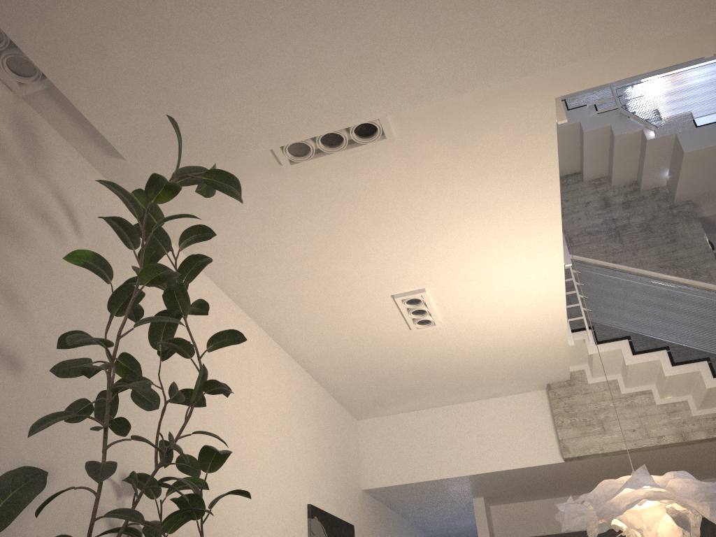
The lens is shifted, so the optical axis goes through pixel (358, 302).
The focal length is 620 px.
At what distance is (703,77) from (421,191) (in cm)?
489

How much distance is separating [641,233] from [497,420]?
2.78m

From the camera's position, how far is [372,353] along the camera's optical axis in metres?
5.82

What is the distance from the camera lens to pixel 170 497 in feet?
11.5

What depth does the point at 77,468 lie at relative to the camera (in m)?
2.86

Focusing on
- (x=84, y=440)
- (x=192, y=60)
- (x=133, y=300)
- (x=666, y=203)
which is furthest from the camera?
(x=666, y=203)

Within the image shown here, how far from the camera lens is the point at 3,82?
2909 millimetres

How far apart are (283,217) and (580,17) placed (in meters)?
2.04

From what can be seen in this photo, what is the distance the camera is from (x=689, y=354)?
21.2 ft

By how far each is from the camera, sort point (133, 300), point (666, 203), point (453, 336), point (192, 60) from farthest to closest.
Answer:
point (666, 203), point (453, 336), point (192, 60), point (133, 300)

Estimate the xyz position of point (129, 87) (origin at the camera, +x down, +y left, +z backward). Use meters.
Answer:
(-0.99, 1.05, -2.84)

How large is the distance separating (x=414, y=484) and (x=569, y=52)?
17.2 ft

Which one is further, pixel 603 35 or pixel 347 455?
pixel 347 455

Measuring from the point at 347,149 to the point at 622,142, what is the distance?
4790 millimetres

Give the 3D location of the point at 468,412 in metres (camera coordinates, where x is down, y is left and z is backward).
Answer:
(1.26, -1.27, -7.09)

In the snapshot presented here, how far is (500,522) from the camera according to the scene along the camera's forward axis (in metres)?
8.21

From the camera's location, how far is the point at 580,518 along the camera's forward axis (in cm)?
400

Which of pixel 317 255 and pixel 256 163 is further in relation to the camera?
pixel 317 255

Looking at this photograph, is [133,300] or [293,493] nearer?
[133,300]

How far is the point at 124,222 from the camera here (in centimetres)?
215

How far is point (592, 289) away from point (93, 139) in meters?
4.78

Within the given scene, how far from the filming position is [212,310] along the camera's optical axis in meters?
4.46

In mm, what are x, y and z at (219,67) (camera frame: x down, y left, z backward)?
(-1054, 623, -2777)
